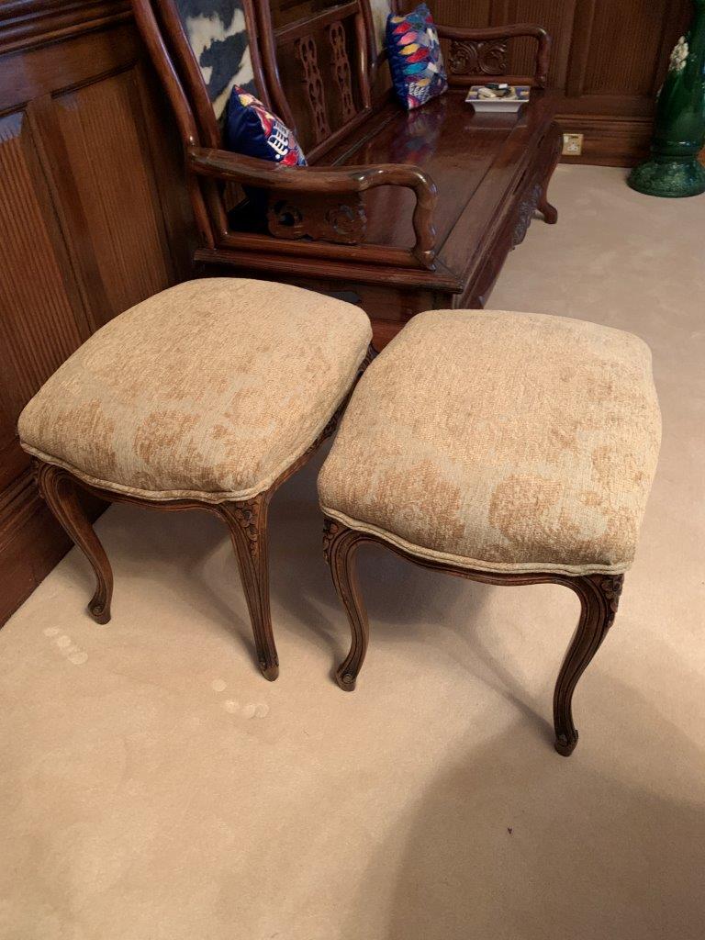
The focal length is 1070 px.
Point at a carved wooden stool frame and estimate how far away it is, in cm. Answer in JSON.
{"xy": [231, 515], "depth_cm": 165.7}
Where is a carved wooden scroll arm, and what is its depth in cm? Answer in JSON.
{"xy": [328, 184], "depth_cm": 194.2}
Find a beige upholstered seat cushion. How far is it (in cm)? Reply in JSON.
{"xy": [199, 390], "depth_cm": 165.9}
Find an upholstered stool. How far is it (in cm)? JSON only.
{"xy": [499, 464], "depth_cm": 152.2}
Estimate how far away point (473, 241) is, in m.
2.098
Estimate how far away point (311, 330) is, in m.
1.796
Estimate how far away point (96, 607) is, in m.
1.951
